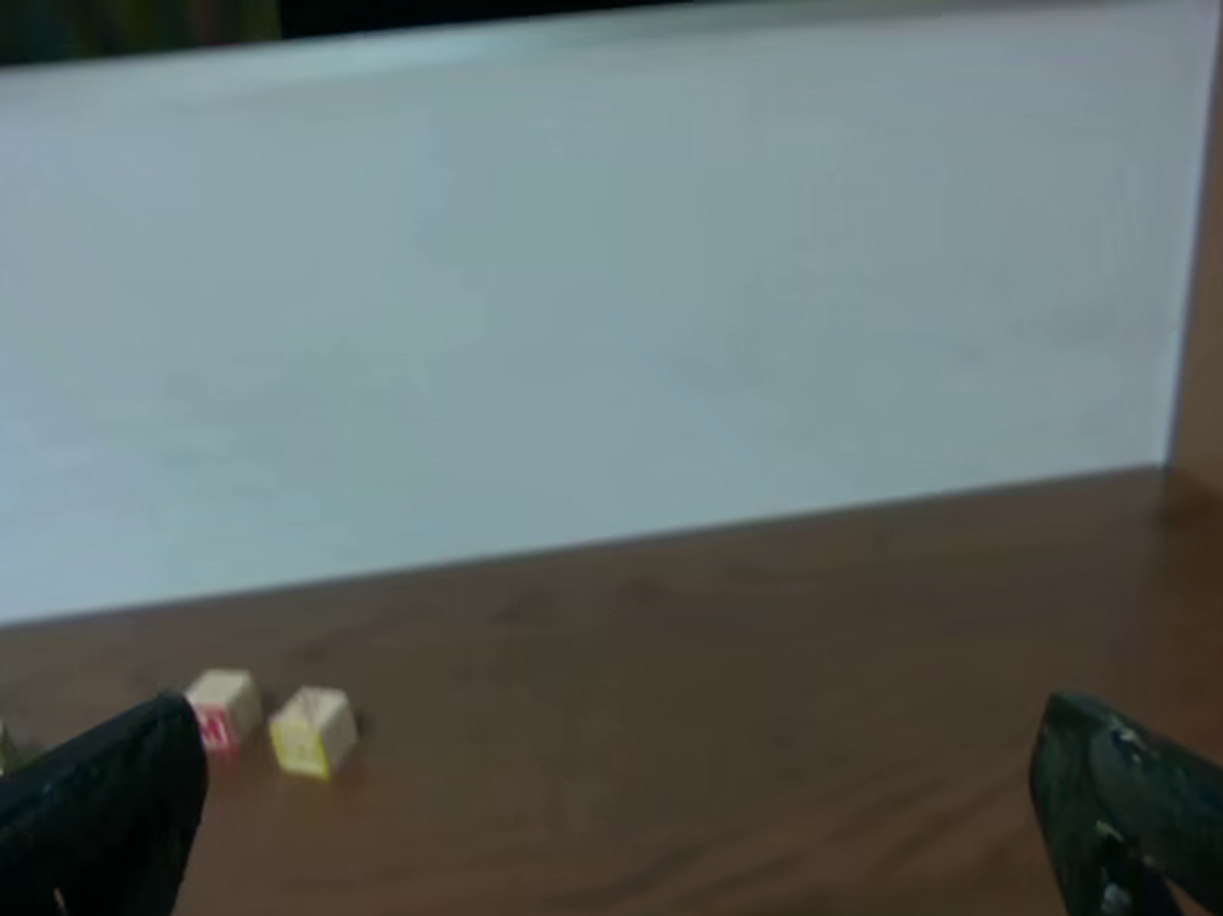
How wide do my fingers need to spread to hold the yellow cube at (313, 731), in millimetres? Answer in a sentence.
The breadth of the yellow cube at (313, 731) is about 44mm.
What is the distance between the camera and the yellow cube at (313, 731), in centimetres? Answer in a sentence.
The yellow cube at (313, 731) is at a depth of 42.6cm.
